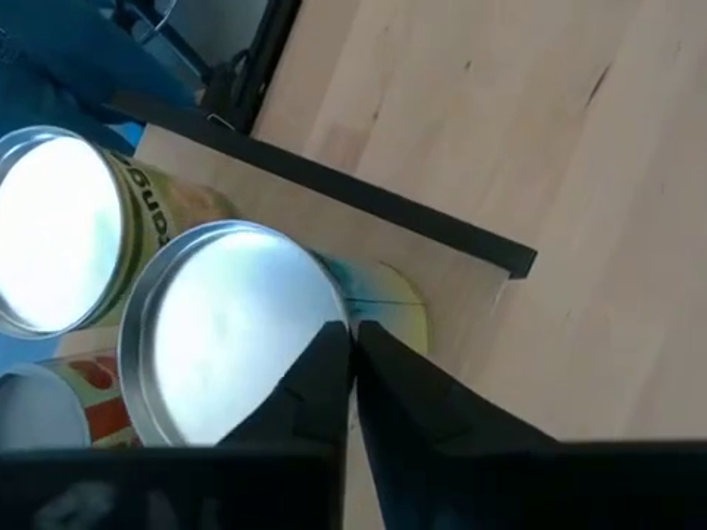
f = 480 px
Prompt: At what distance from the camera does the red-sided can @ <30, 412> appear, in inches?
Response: Roughly 7.7 inches

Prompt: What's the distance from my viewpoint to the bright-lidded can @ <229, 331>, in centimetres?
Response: Roughly 12.8 centimetres

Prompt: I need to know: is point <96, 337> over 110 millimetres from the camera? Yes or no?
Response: Yes

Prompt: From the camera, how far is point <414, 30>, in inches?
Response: Roughly 14.7 inches

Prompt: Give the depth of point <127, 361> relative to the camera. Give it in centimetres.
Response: Roughly 13.1 centimetres

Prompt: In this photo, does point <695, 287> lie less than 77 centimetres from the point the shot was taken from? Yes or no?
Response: Yes

